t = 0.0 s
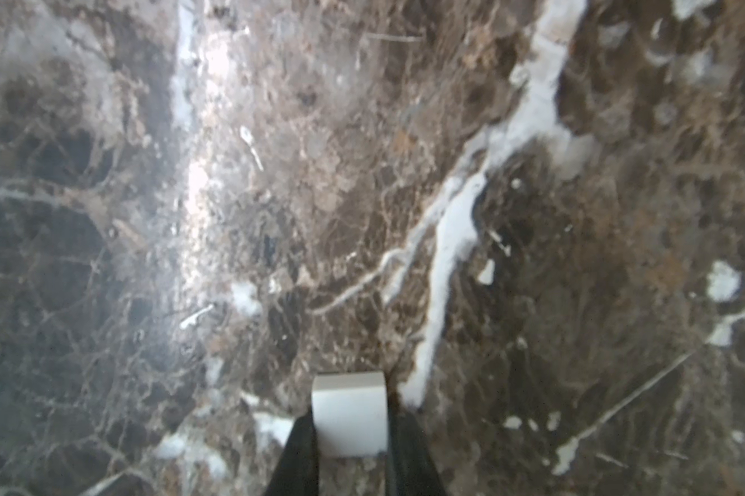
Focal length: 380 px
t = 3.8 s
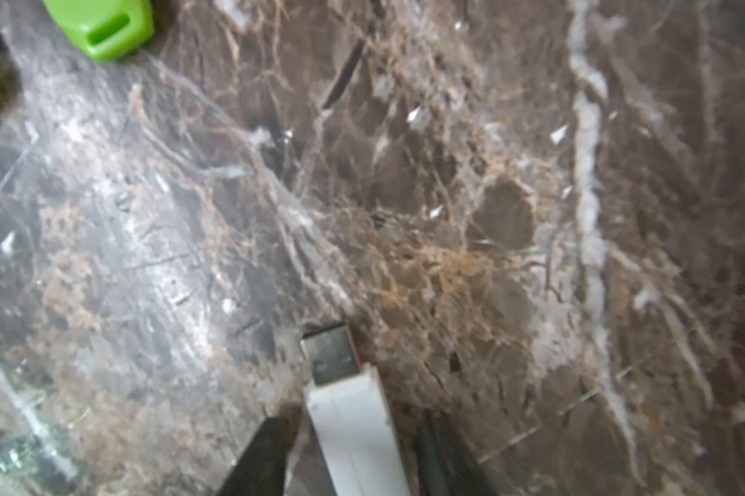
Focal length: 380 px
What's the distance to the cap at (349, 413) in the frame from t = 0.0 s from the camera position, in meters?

0.091

